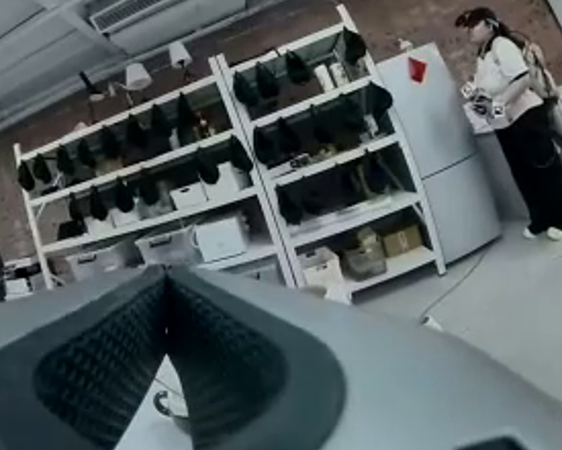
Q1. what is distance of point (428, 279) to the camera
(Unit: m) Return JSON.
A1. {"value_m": 2.43}

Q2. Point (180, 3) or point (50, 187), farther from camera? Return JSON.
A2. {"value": "point (50, 187)"}

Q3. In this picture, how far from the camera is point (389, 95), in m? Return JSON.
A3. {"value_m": 2.03}

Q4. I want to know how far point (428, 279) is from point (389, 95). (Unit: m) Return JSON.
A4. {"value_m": 1.33}

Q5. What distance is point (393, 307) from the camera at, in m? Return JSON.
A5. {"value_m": 2.26}

